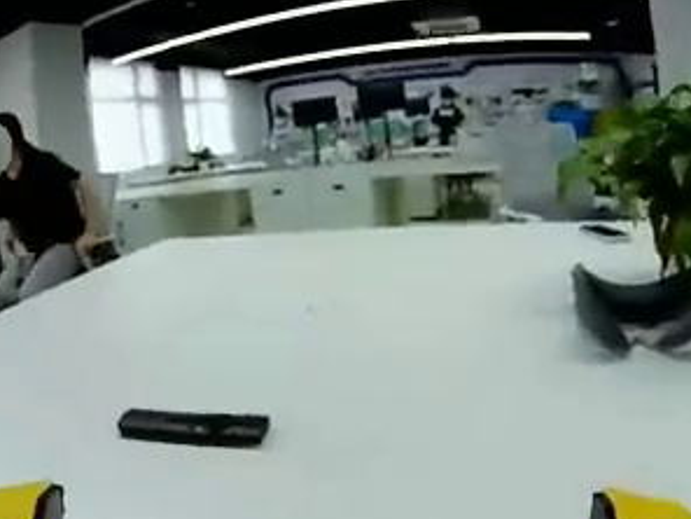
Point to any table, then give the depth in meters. (458, 452), 0.369m
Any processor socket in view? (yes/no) No.
